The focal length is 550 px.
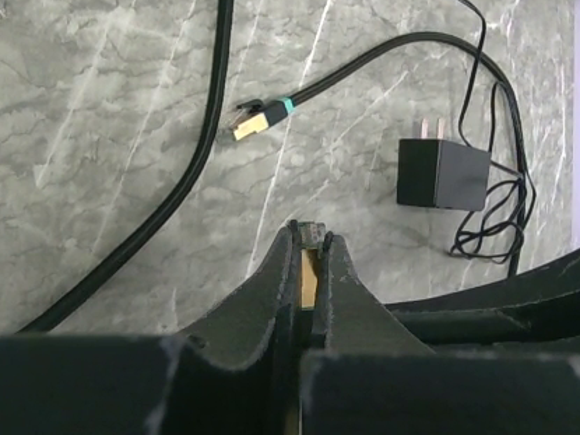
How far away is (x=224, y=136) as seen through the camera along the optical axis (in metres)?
0.258

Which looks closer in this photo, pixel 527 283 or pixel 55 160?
pixel 527 283

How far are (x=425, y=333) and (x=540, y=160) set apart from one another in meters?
0.434

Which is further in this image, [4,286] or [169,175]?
[169,175]

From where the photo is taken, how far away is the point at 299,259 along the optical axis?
4.74 inches

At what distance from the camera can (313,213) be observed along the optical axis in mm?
304

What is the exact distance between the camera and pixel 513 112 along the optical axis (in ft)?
1.523

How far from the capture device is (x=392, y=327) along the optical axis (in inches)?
3.27

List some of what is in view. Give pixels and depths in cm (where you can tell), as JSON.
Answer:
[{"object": "plug", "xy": [309, 283]}, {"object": "teal band", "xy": [290, 105]}, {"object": "black power adapter", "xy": [442, 175], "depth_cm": 33.7}]

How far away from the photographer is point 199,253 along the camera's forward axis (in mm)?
254

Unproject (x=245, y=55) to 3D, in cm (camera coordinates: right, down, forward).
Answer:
(-2.1, -7.9, 26.3)

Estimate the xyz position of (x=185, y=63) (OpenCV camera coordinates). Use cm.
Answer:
(-4.6, -6.8, 24.1)

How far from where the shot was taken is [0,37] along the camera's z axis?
0.625 ft

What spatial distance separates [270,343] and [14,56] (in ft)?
0.546

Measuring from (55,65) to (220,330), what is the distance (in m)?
0.159

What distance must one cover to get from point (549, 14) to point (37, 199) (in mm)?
522

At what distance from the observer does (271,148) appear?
0.914 feet

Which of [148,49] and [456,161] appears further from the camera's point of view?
[456,161]
